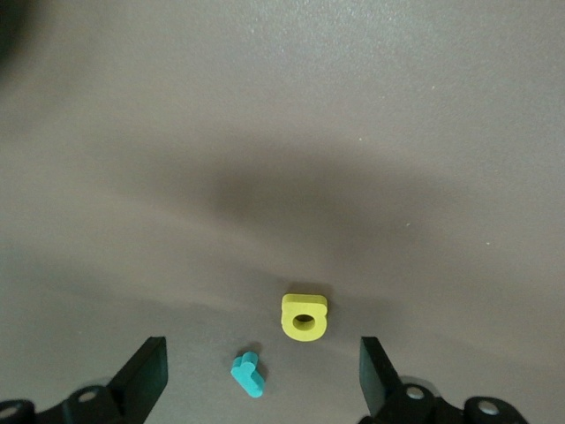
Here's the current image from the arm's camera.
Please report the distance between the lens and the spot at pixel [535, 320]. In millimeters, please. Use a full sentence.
Seen from the camera, the spot at pixel [535, 320] lies at a depth of 179 millimeters.
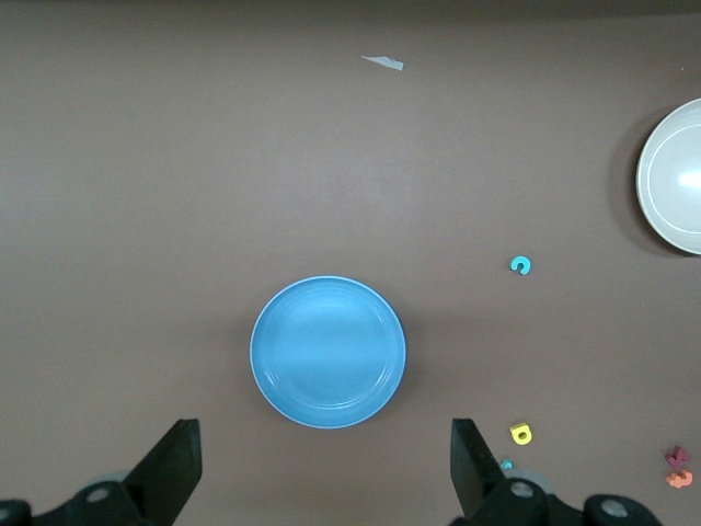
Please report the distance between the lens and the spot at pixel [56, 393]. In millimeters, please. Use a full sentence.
Seen from the camera, the spot at pixel [56, 393] lies at a depth of 568 millimeters.
